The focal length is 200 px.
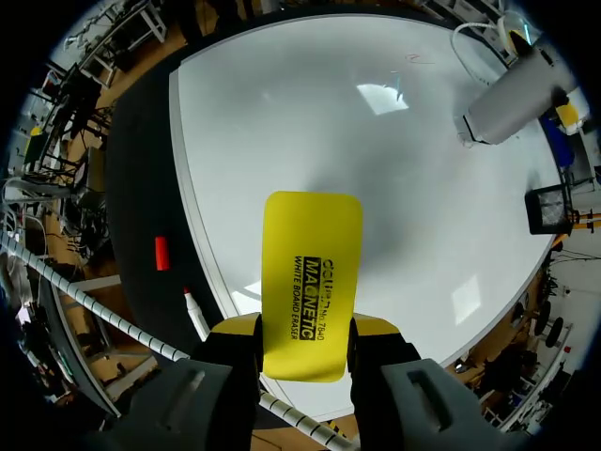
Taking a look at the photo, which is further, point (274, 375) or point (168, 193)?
point (168, 193)

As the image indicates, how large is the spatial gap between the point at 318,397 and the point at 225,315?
147 mm

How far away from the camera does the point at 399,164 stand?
17.9 centimetres

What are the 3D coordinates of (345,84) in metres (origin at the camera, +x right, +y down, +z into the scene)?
(0.047, -0.172, 0.185)

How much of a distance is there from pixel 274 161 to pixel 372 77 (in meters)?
0.170

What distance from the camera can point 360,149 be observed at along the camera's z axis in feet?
0.593

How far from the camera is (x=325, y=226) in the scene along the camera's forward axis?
0.290ft

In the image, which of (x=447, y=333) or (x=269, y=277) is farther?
(x=447, y=333)

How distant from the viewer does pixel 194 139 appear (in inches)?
7.27

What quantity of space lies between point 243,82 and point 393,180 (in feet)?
0.700

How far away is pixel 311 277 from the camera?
0.087 meters

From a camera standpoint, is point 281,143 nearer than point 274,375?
No

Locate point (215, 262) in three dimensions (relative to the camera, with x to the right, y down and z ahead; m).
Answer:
(-0.088, 0.032, 0.179)

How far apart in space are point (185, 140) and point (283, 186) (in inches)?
5.40

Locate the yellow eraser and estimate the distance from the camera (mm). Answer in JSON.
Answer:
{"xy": [312, 277], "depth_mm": 87}

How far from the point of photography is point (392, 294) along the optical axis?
17.5 centimetres

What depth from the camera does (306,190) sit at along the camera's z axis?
0.180 metres

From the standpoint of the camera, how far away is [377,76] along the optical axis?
185mm
